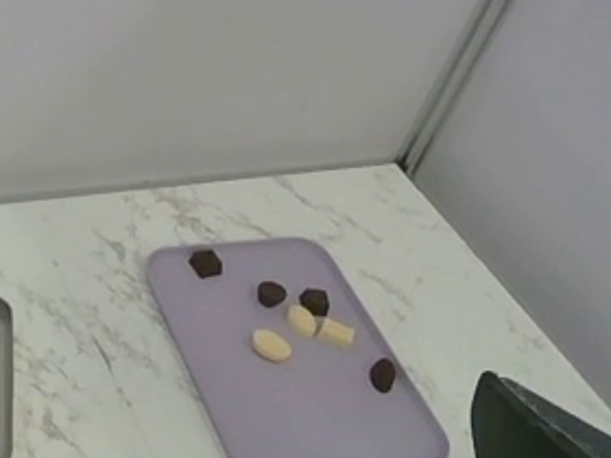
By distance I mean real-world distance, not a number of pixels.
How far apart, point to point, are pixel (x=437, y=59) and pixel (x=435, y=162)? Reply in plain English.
About 14.8 centimetres apart.
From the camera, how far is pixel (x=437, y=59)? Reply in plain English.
110.6 centimetres, roughly.
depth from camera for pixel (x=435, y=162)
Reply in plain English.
Roughly 119.0 centimetres.
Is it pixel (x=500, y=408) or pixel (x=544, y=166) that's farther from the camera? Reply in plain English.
Looks like pixel (x=544, y=166).
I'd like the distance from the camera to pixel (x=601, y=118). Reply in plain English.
Its depth is about 99.1 centimetres.
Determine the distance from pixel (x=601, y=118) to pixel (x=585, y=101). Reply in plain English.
Somewhere around 2.8 centimetres.
